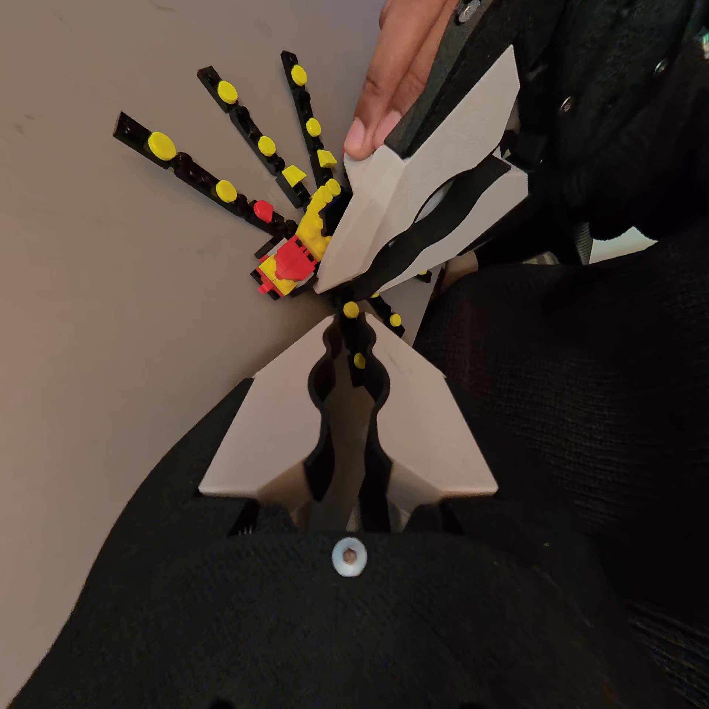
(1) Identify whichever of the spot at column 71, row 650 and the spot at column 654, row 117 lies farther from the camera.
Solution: The spot at column 654, row 117
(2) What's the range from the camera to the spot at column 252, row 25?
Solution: About 14.9 centimeters
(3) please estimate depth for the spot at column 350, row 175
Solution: About 12.8 centimeters
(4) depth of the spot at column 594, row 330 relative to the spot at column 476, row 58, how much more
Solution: About 11.2 centimeters
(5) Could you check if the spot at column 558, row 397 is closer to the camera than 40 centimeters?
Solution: Yes
